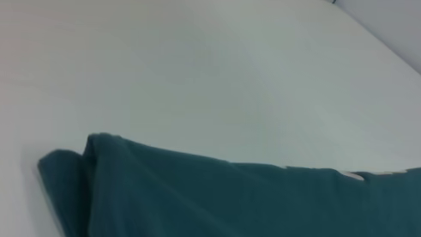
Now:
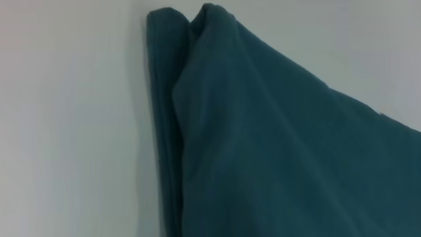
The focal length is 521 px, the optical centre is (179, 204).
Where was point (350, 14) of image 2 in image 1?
[221, 82]
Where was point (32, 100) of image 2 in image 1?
out of view
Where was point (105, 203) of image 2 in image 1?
out of view
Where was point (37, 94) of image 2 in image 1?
out of view
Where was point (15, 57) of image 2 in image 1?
out of view
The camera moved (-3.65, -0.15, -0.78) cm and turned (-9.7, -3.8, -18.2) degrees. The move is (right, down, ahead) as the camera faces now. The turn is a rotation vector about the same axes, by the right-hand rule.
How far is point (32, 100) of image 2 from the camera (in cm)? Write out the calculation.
Same point in image 1: out of view, so can't triangulate
Depth by eye ≈ 23.0 cm
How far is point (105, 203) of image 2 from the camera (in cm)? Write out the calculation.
Same point in image 1: out of view, so can't triangulate
Depth by eye ≈ 22.8 cm
